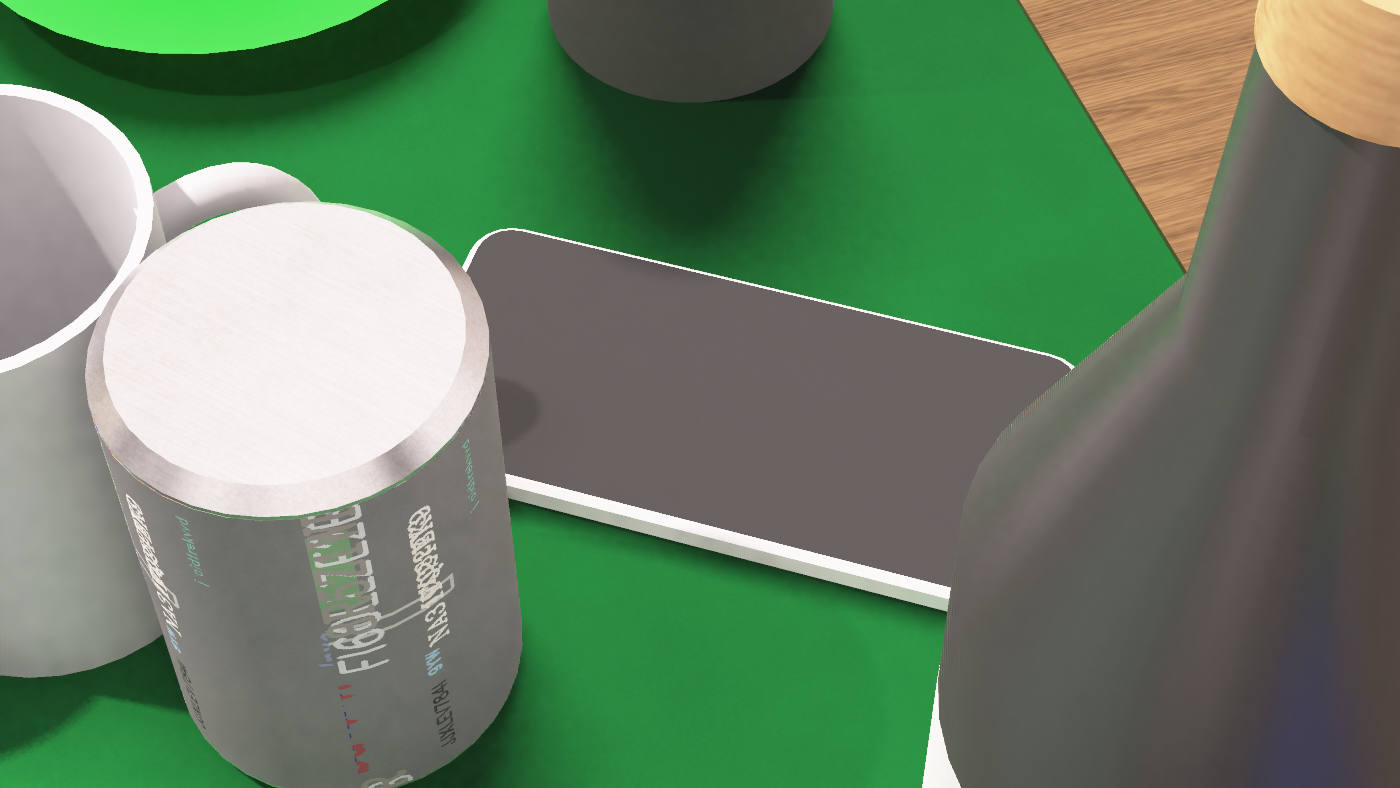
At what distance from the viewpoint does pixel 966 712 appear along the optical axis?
0.343 meters

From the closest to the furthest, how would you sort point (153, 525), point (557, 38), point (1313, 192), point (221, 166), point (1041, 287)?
point (1313, 192) → point (153, 525) → point (221, 166) → point (1041, 287) → point (557, 38)

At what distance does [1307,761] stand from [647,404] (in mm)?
285

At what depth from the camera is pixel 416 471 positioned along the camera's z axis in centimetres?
44.5

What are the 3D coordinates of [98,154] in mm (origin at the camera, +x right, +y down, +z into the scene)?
(-122, -49, 508)

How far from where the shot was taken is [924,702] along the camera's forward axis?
537 millimetres

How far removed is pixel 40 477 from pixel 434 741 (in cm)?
9.6

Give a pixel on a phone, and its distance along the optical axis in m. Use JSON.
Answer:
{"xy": [742, 412], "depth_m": 0.574}

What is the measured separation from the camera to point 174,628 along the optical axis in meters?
0.490

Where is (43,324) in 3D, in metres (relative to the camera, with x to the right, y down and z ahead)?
(-0.148, -0.016, 0.564)

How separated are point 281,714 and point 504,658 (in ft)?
0.167

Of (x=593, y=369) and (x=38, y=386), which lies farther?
(x=593, y=369)

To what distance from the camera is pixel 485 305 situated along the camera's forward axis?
594mm

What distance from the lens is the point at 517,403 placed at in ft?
1.891

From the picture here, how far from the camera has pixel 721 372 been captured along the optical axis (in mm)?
582

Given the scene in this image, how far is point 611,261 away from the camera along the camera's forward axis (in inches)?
23.71

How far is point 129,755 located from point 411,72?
0.207m

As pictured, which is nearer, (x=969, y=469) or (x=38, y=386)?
(x=38, y=386)
